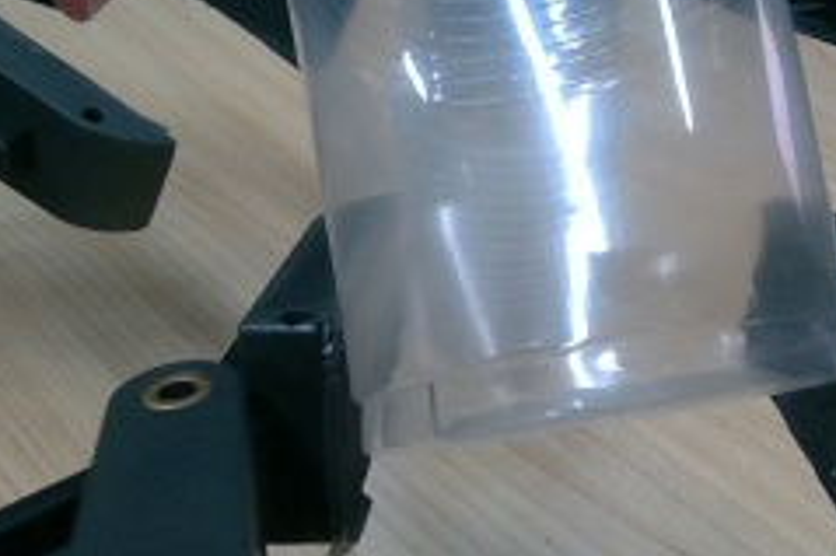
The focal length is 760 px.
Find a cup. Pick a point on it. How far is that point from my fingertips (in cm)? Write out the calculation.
Where the fingertips would meet: at (562, 267), depth: about 11.2 cm
Cup: at (568, 120), depth: about 6.9 cm
Ahead = object depth - fingertip depth = 6.9 - 11.2 = -4.3 cm
Right of the fingertips: about -0.3 cm
Down from the fingertips: about -1.6 cm
Total distance = sqrt(ahead^2 + right^2 + down^2) = sqrt((-4.3)^2 + (-0.3)^2 + (-1.6)^2) = 4.6 cm
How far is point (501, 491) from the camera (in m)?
0.22
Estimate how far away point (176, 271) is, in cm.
28.5
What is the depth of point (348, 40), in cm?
7.4
